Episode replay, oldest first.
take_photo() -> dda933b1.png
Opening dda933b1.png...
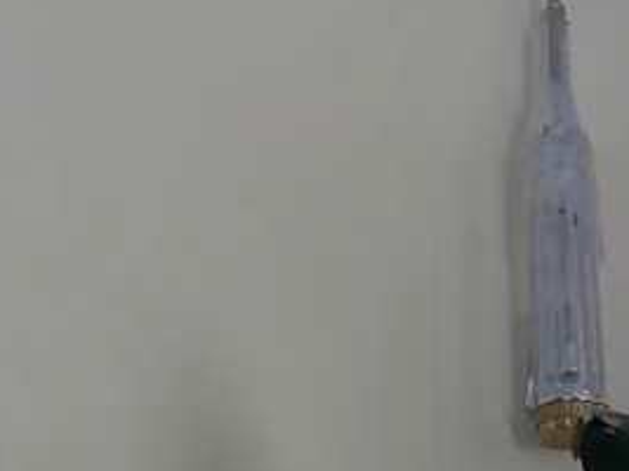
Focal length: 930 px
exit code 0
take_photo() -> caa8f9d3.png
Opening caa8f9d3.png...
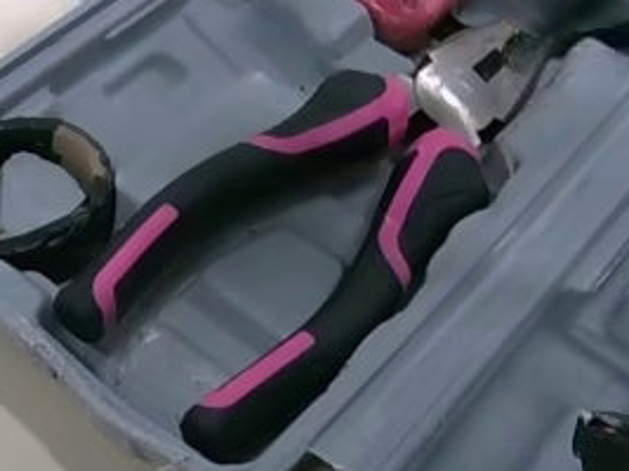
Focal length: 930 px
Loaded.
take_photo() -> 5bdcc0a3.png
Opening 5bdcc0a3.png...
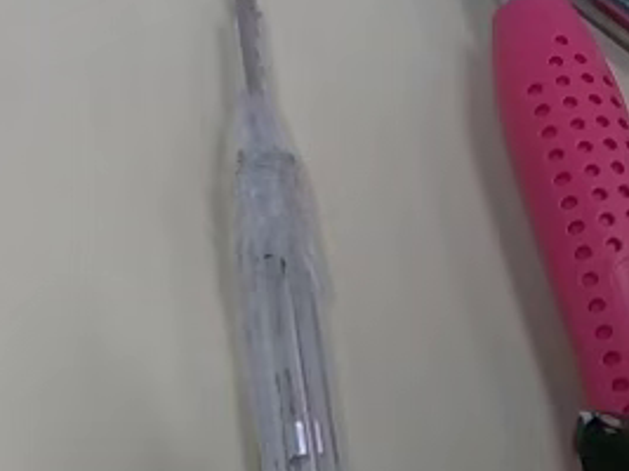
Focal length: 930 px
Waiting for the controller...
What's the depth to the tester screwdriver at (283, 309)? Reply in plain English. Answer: 0.152 metres, roughly.
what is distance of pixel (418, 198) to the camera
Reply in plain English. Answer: Estimated at 0.177 metres.
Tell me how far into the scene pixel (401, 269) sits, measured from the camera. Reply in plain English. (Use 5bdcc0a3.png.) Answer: That's 0.169 metres.
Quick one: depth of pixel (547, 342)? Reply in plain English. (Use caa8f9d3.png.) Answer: Approximately 0.212 metres.
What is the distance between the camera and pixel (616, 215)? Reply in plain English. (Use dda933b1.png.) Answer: The depth is 0.205 metres.
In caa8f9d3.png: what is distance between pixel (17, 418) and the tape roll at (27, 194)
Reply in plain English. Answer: Close to 0.054 metres.
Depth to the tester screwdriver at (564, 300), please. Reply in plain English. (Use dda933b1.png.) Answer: It's 0.179 metres away.
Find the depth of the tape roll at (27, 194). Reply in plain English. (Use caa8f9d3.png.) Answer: Its depth is about 0.220 metres.
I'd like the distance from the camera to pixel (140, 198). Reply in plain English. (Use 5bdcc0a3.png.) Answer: 0.173 metres from the camera.
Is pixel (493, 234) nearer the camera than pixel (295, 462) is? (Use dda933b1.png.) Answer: no
